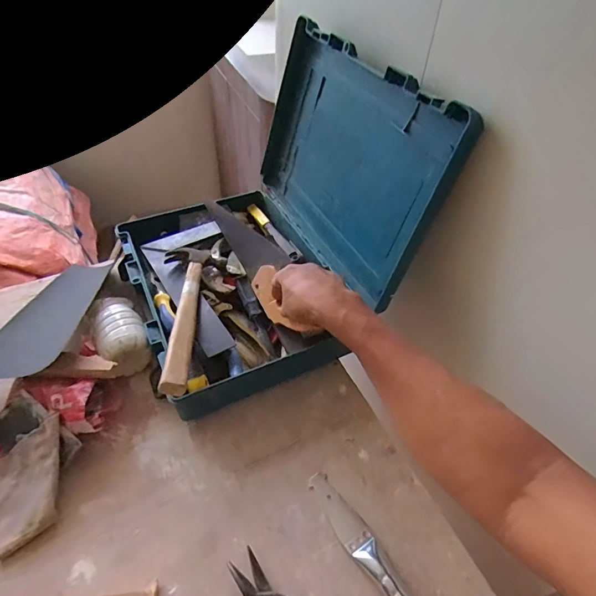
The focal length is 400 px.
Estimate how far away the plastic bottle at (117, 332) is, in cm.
61.9
